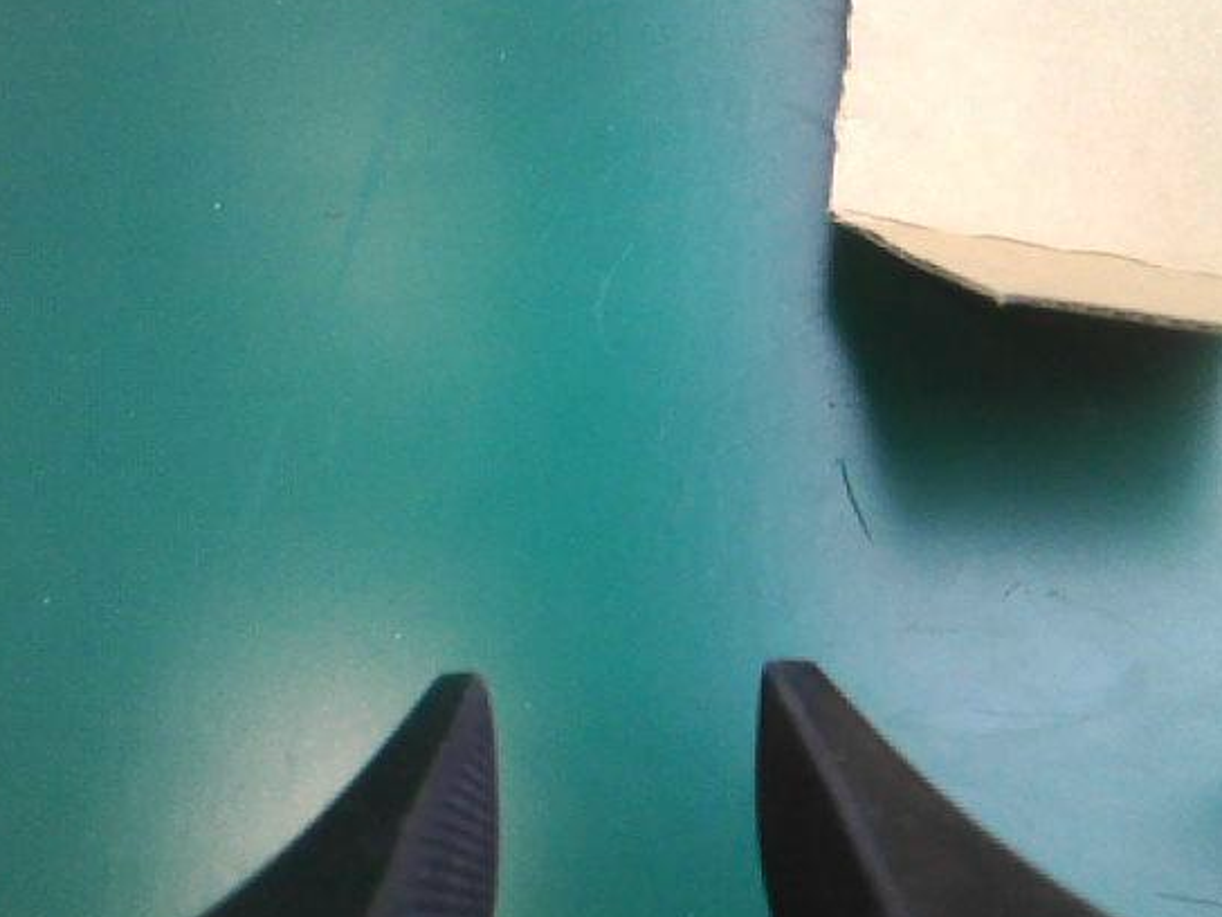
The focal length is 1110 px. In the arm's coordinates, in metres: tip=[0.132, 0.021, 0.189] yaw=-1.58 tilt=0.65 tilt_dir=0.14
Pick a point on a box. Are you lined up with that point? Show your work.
Box: at (1063, 133)
Spot straight below the gripper: (687, 761)
Offset right in the picture ≈ 0.093 m
Offset up in the picture ≈ 0.140 m
Picture right, in the arm's axes = (cos(yaw), sin(yaw)) = (cos(-1.58), sin(-1.58)) = (-0.009, -1.000)
Picture up, in the arm's axes = (-sin(yaw), cos(yaw)) = (1.000, -0.009)
Move = offset right × picture right + offset up × picture up = 0.093 × (-0.009, -1.000) + 0.140 × (1.000, -0.009) = (0.139, -0.094) m
Target = tip + move = (0.132, 0.021) + (0.139, -0.094) = (0.271, -0.073) m
Length of the move = √(0.139² + (-0.094)²) = 0.168 m
Lined up (within 0.02 m)? 0.168 ≥ 0.02, so no
